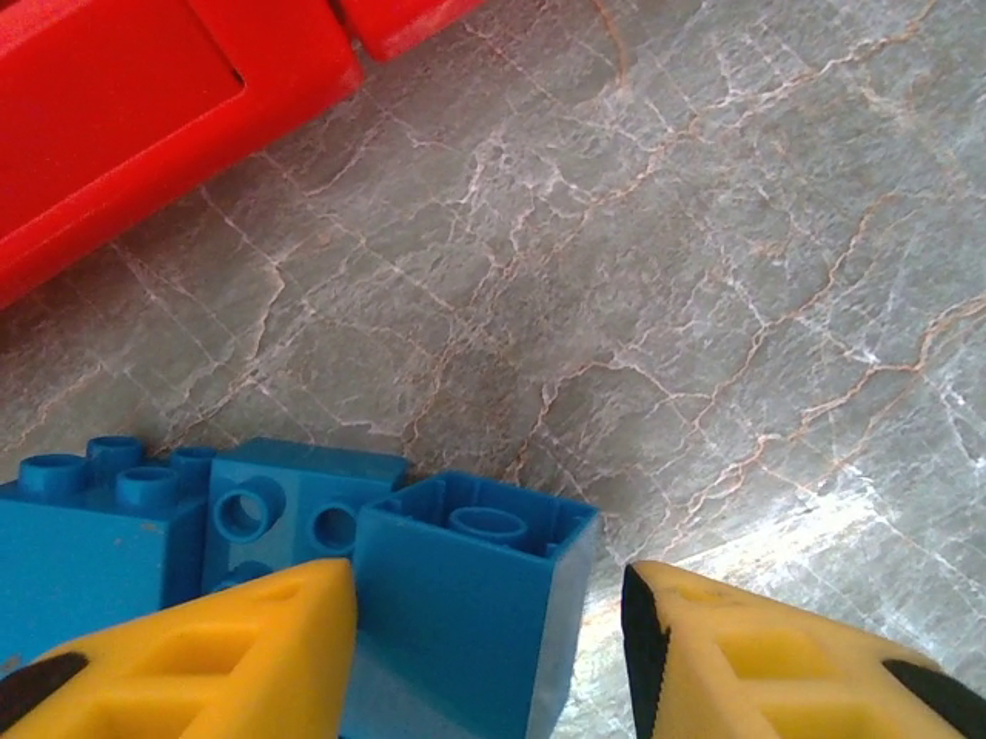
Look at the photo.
If you subtract the horizontal image position of the blue lego located at <100, 527> from that of the blue studded plastic brick located at <473, 565>, measured from the left edge, is the result positive? Answer: yes
Suppose I flip the picture like a mirror. Where does the blue lego located at <100, 527> land relative to the blue studded plastic brick located at <473, 565>: right or left? Answer: right
